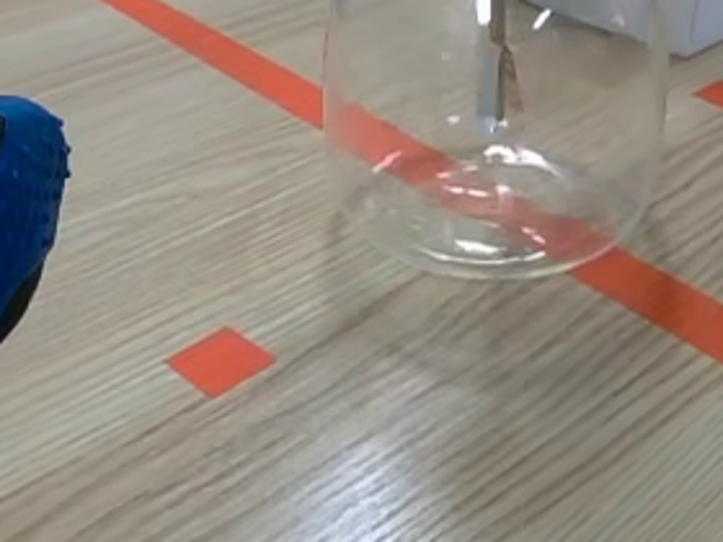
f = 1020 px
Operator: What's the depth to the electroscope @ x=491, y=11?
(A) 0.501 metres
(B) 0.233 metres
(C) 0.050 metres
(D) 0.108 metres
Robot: B
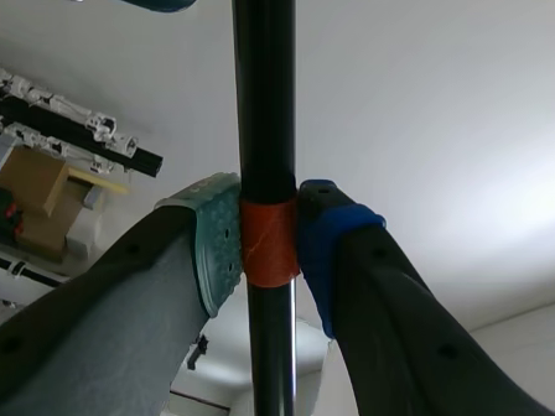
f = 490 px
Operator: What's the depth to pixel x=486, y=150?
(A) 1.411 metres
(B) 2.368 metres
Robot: A
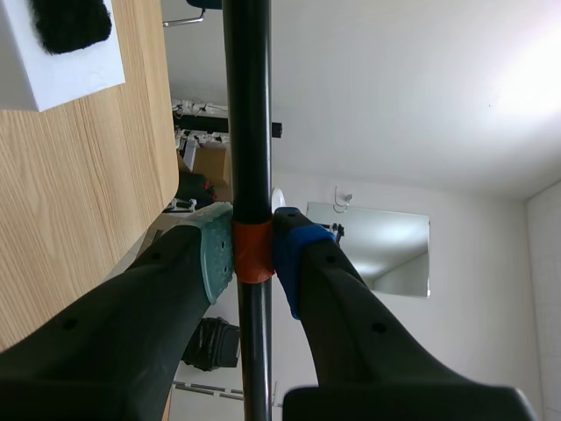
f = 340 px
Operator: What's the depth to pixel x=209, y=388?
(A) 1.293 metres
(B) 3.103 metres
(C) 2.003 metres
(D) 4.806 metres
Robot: C
